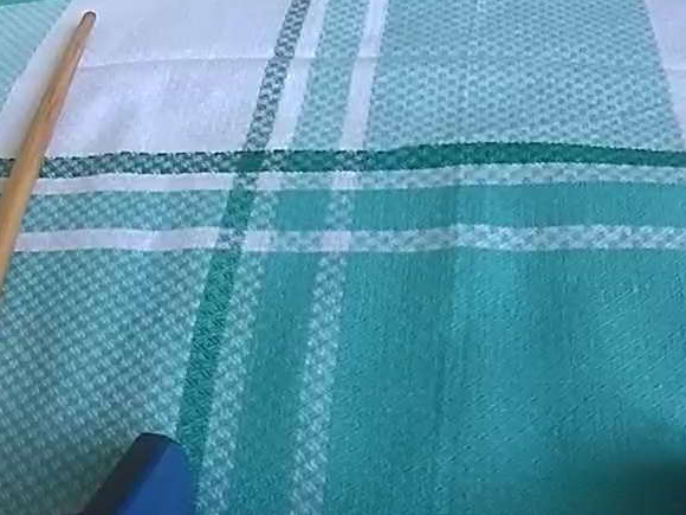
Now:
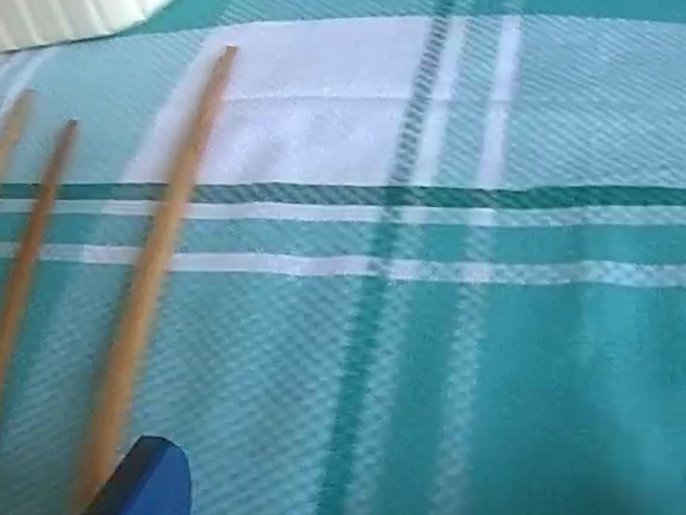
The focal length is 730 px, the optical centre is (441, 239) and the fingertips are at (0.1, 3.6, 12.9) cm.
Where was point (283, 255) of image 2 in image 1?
[130, 229]
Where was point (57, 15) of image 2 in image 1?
out of view
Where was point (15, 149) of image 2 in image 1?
out of view
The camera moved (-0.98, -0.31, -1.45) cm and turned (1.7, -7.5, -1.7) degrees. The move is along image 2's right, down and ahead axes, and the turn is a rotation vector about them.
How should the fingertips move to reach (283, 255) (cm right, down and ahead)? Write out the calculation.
Match in image 1: (130, 229)
Lens distortion: too large to triangulate
Depth ≈ 16.8 cm
Right of the camera = (x - centre x) · depth / focal length = (283 - 441) · 16.8 / 730 = -3.6 cm
Down from the camera = (y - centre y) · depth / focal length = (255 - 239) · 16.8 / 730 = 0.4 cm
From the fingertips = (right, down, depth) - fingertips = (-3.6, 0.4, 16.8) - (0.1, 3.6, 12.9) = (-3.7, -3.2, 3.9) cm
Between the fingers? no
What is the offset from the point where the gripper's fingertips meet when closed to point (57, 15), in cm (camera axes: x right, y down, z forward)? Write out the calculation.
Match in image 1: out of view, so can't triangulate
Depth ≈ 23.0 cm
Right of the camera ≈ -14.0 cm
Down from the camera ≈ -8.2 cm
From the fingertips = (right, down, depth) - fingertips = (-14.0, -8.2, 23.0) - (0.1, 3.6, 12.9) = (-14.1, -11.8, 10.1) cm
Between the fingers? no
